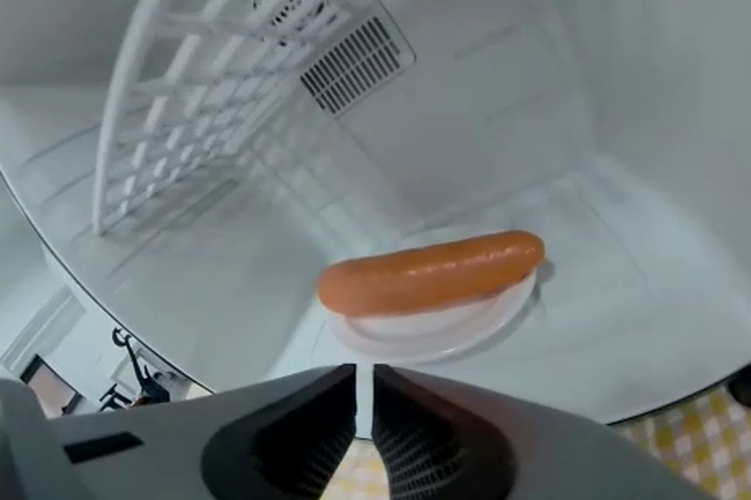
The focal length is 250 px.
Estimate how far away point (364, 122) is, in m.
0.198
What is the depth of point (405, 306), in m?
0.172
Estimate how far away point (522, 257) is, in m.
0.137
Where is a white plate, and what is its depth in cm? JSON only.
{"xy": [433, 335], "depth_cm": 15.9}
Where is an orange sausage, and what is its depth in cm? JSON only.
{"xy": [442, 275], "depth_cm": 15.4}
